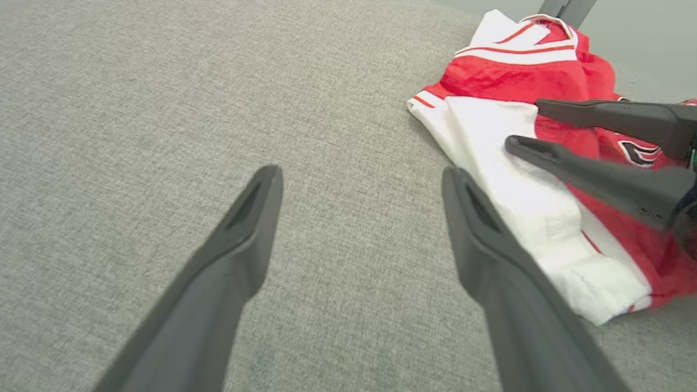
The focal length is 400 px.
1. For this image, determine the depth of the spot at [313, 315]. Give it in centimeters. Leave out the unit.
16.8
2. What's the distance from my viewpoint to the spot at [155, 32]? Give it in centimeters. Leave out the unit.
26.0
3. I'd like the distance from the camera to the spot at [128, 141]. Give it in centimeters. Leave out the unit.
20.1
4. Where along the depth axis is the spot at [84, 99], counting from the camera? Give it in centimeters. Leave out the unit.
21.3
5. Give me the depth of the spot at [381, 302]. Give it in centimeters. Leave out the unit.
17.5
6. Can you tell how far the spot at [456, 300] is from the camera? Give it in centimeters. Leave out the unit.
18.0
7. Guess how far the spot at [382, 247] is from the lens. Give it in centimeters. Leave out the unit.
18.8
